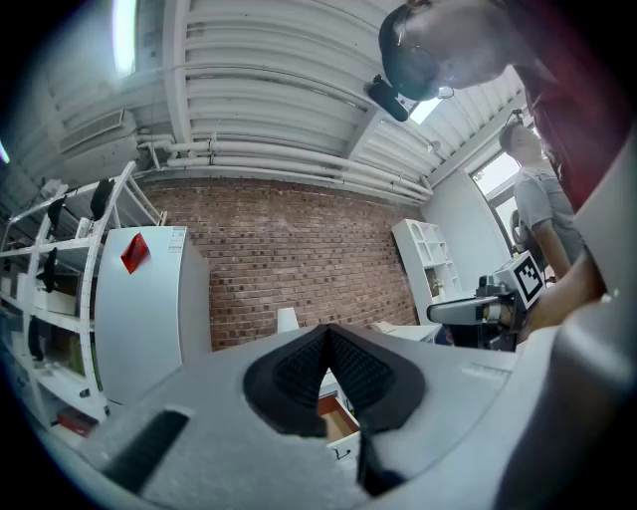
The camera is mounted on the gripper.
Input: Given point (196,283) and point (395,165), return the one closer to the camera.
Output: point (196,283)
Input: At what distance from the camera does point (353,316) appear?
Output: 1.37 m
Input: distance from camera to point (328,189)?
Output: 1.90 m
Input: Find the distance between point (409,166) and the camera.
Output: 2.17 m
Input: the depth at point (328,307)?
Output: 1.32 m
